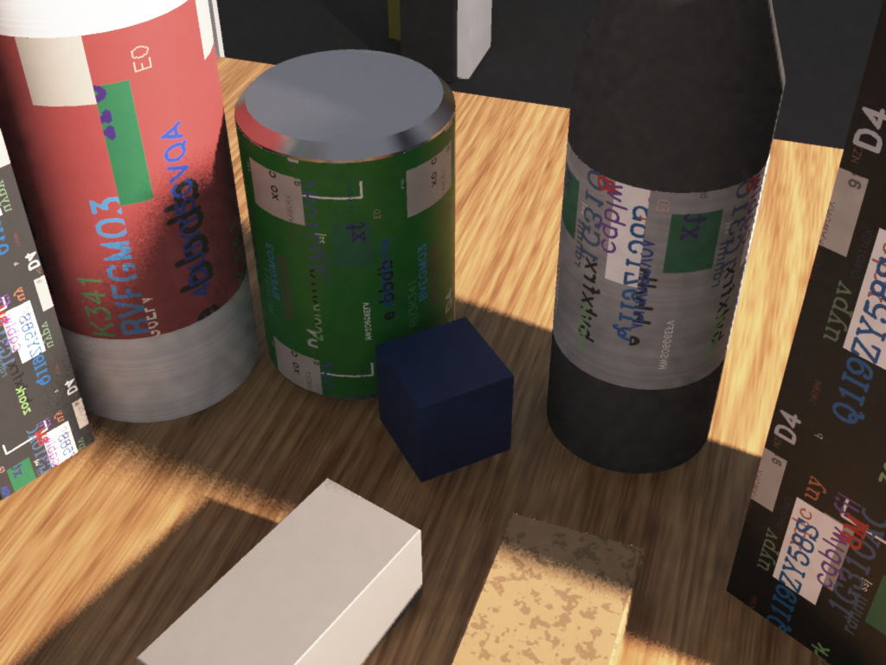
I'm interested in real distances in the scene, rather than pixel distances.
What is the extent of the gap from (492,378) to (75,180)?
147 millimetres

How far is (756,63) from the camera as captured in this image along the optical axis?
0.29m

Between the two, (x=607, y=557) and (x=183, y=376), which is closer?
(x=607, y=557)

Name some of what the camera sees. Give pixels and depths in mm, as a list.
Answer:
- can (349, 210): 346 mm

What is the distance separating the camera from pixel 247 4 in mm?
2261

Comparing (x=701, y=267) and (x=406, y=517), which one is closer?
(x=701, y=267)

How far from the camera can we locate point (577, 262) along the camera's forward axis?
1.102ft

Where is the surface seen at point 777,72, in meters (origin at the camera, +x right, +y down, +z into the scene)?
(0.092, -0.071, 0.296)

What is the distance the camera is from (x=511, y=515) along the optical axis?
33.5cm

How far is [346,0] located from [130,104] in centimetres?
206.0

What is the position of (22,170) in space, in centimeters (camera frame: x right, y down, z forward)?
(-13.0, -5.0, 33.3)

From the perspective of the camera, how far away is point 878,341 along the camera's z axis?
0.827 ft

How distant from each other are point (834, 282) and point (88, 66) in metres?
0.21

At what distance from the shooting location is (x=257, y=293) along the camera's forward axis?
455 millimetres

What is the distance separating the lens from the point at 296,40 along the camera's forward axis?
2.13 metres

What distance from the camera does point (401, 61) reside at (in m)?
0.38

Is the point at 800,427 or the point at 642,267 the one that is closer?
the point at 800,427

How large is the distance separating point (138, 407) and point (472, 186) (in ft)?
0.67
